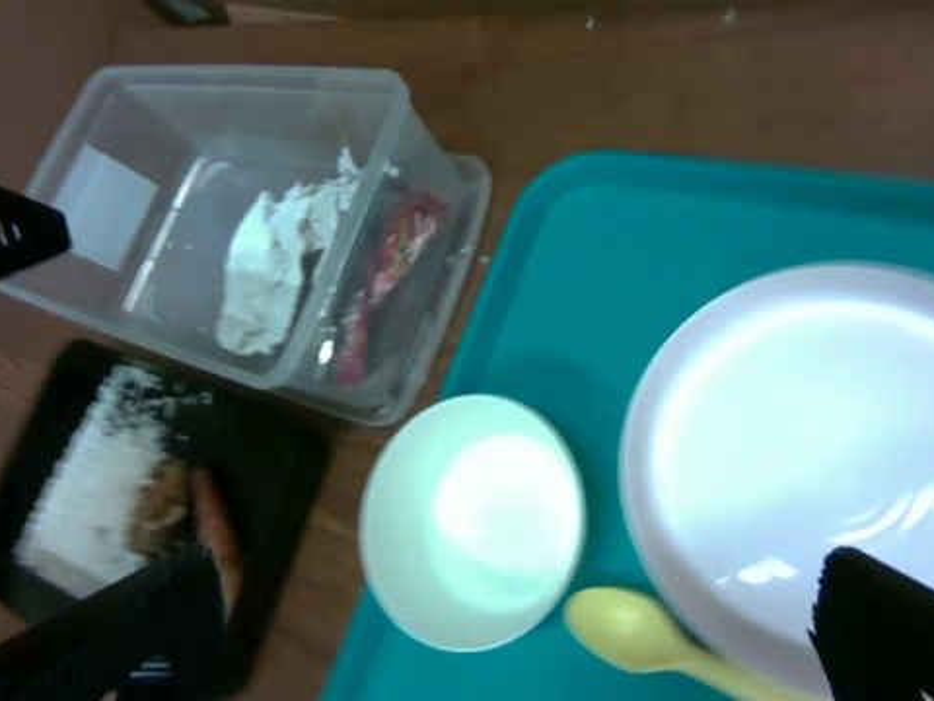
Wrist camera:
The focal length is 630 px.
What is the lateral distance, with direction, from the gripper tips to the bowl located at (473, 497)? Give it in centimeters.
Answer: 2.5 cm left
Would moving the gripper 10 cm in its pointing direction leave it still before the bowl located at (473, 497)? Return a boolean.
Answer: true
Forward distance along the approach axis, fingertips to the spoon? Give it in centimeters.
Answer: about 13.9 cm
